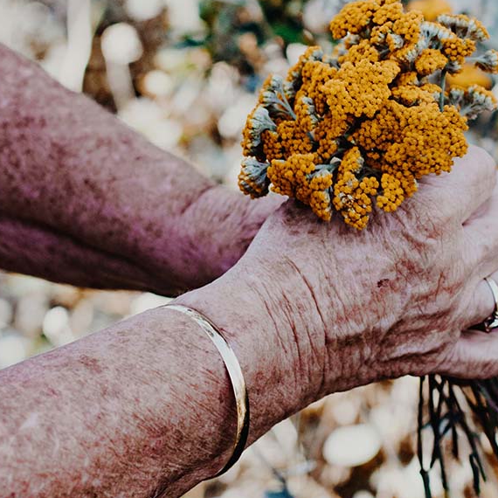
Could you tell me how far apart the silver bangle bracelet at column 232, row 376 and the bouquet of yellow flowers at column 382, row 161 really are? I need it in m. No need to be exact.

0.10m.

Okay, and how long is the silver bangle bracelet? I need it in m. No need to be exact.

0.06m.

